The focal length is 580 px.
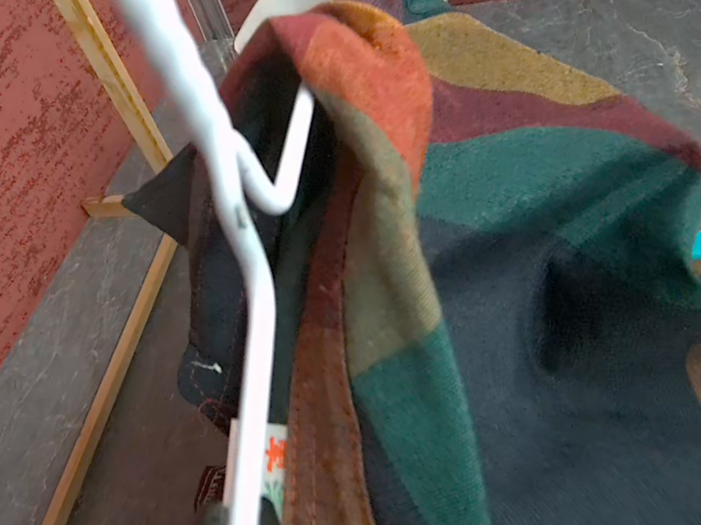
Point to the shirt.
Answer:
(534,259)

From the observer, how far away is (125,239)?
623 mm

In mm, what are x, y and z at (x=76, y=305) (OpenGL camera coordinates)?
(-290, -43, -579)

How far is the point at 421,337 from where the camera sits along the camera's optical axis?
0.390 feet

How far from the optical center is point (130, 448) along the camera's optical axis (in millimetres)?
472

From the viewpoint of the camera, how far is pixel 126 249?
61.3cm

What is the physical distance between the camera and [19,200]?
0.56 meters

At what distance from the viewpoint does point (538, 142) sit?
0.19 metres

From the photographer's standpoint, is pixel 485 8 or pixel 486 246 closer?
pixel 486 246

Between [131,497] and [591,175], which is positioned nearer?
[591,175]

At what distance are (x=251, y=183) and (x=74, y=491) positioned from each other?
1.455 ft

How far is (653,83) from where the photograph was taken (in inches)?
23.12

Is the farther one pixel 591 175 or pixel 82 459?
pixel 82 459

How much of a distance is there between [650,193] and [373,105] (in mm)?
118

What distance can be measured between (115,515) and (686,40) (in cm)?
64.3

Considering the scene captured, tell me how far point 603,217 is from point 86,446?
0.42m

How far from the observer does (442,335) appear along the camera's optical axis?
12.0 cm

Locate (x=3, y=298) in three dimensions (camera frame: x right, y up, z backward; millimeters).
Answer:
(-361, -37, -557)
